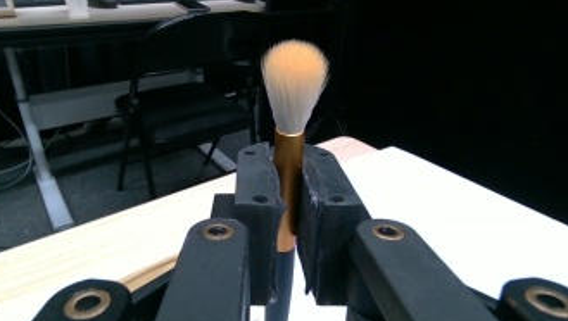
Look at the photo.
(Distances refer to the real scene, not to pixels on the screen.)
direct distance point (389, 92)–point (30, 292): 48.6 in
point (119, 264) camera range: 14.6 in
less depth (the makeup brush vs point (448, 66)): the makeup brush
